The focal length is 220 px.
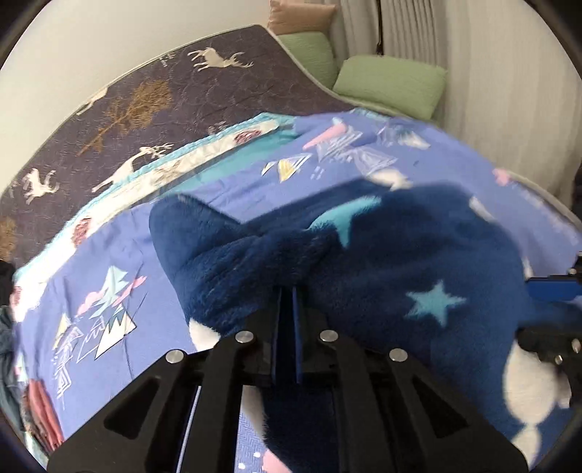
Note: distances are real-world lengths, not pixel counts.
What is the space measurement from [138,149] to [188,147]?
19.9cm

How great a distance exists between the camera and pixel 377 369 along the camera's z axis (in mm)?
60

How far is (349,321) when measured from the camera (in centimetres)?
9.5

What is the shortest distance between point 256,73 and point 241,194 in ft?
2.363

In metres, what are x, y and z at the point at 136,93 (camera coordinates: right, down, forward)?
(-0.600, -0.561, 0.585)

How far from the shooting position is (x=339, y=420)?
0.144ft

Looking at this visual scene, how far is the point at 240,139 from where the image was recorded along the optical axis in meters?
0.583

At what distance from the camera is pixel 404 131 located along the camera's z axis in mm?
390

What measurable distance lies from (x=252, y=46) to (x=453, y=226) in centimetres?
107.7

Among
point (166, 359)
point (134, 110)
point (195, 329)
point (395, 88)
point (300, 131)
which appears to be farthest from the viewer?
point (395, 88)

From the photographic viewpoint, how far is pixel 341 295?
0.105 m

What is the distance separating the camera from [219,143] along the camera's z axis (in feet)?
1.899

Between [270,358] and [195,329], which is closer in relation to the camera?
[270,358]

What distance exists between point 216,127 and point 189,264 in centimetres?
66.7

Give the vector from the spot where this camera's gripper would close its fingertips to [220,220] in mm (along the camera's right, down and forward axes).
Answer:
(-42, -45, 1)

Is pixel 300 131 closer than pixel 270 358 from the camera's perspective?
No

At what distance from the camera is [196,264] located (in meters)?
0.113

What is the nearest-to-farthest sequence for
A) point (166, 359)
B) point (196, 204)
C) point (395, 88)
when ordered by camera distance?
point (166, 359) < point (196, 204) < point (395, 88)

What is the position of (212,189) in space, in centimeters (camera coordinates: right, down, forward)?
(-14.8, -9.2, 40.9)

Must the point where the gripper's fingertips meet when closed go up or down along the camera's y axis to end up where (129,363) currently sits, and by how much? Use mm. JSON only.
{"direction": "down", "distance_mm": 88}

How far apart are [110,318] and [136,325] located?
0.255ft

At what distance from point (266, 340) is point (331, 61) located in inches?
51.16

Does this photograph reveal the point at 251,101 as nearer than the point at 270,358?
No

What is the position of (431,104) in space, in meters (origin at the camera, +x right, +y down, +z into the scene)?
(0.544, -0.508, 0.624)

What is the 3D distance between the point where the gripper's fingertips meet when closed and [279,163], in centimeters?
26.8

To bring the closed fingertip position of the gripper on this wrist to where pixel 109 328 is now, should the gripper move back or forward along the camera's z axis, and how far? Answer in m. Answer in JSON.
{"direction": "forward", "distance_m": 0.065}

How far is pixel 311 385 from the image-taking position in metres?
0.062
